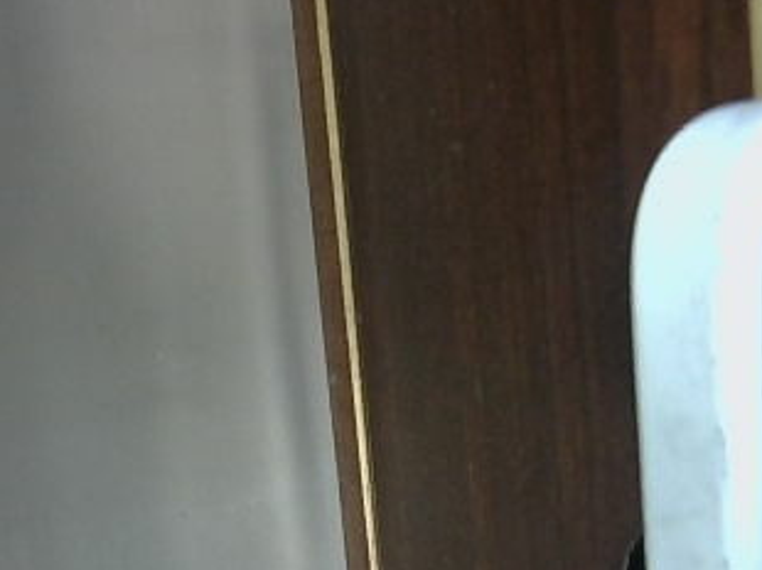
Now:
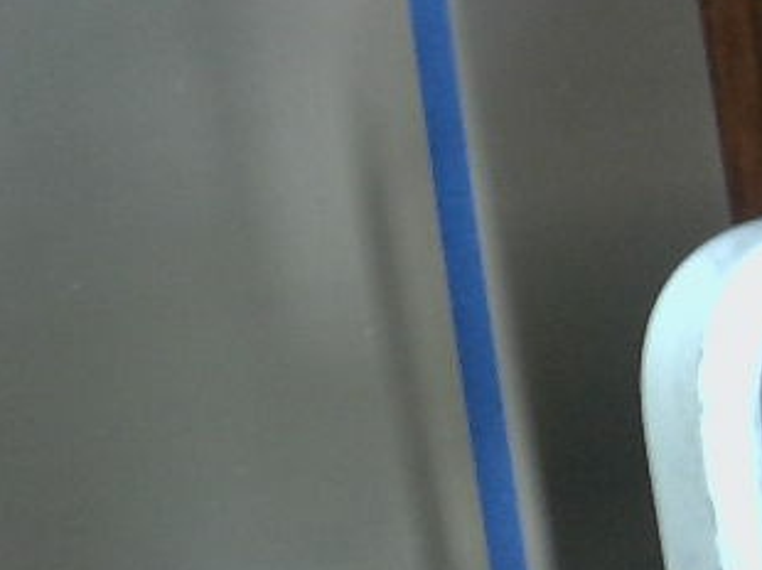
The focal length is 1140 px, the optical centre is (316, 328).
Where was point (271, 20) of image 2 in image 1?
out of view
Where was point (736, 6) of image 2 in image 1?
moved
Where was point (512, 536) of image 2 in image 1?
out of view
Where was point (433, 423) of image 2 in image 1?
out of view
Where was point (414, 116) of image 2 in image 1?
out of view
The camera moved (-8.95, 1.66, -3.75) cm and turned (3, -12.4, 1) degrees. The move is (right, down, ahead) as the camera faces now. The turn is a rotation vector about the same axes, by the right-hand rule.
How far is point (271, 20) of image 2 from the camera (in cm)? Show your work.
Same point in image 1: out of view, so can't triangulate
Depth ≈ 25.5 cm
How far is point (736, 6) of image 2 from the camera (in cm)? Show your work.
Same point in image 1: it moved, so can't triangulate
Depth ≈ 16.4 cm
